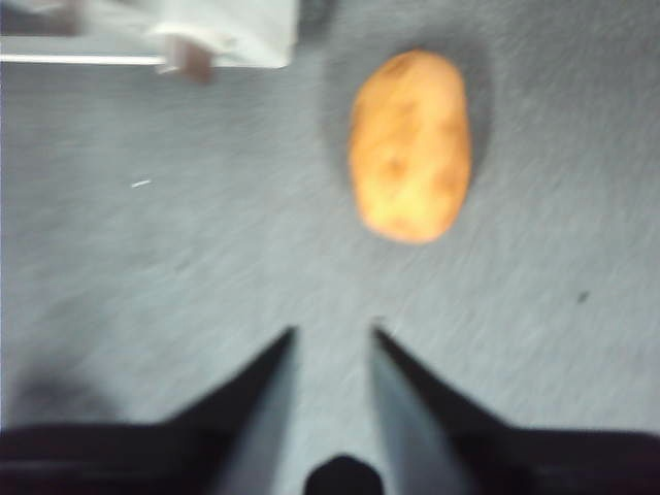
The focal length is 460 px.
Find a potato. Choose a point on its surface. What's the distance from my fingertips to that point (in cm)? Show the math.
Where the fingertips would meet: pixel (337, 335), depth ≈ 13.4 cm
Potato: pixel (408, 154), depth ≈ 22.0 cm
Forward = object depth - fingertip depth = 22.0 - 13.4 = 8.6 cm
Right of the fingertips ≈ 3.4 cm
Down from the fingertips ≈ -6.9 cm
Total distance = √(forward² + right² + down²) = √(8.6² + 3.4² + (-6.9)²) = 11.5 cm
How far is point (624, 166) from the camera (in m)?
0.25
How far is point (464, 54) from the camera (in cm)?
26.4
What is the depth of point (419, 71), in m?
0.22
